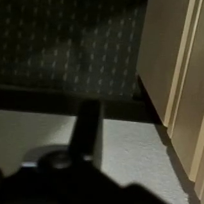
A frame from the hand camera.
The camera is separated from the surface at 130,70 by 106.6 centimeters.
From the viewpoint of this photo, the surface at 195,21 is 61.9 centimeters away.
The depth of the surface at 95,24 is 101.4 centimeters.
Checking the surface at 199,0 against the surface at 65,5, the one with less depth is the surface at 199,0.
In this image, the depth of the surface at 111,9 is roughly 100.2 centimeters.
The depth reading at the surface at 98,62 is 105.0 centimeters.
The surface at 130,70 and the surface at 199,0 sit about 46.7 centimeters from each other.
